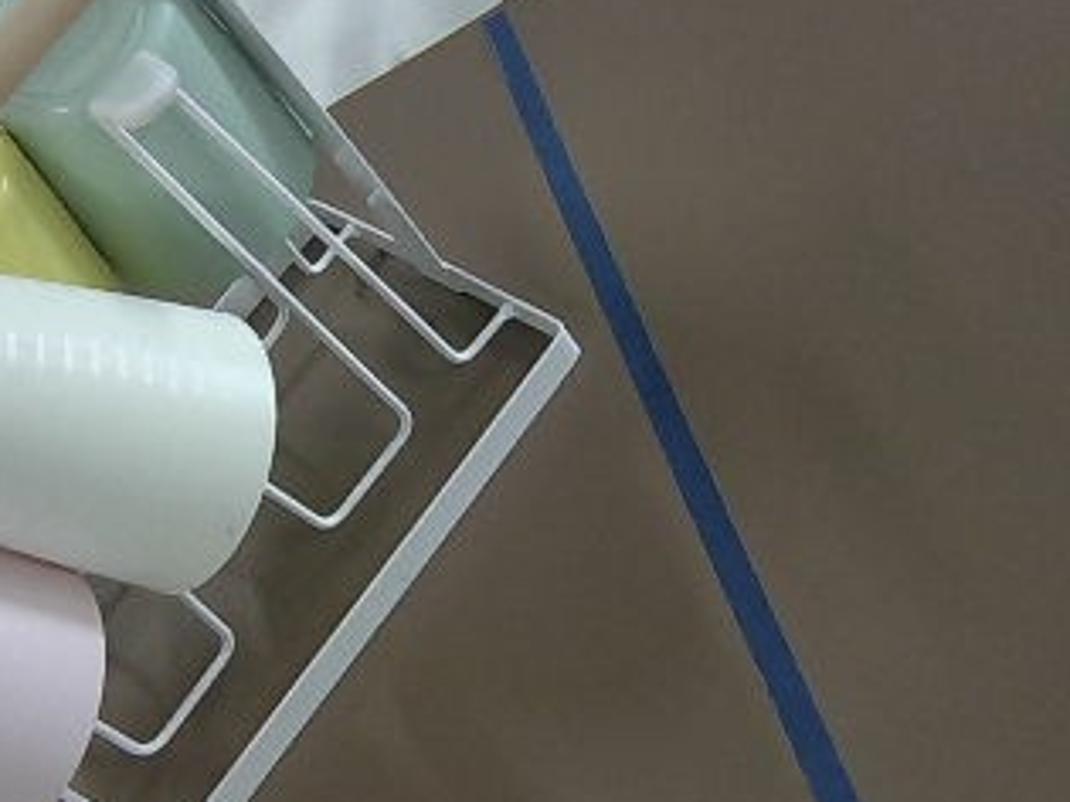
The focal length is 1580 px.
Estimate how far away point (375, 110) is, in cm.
57.3
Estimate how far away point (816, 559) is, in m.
0.421
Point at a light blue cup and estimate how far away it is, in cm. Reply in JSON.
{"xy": [140, 28], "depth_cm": 39.0}
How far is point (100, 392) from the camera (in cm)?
37.0
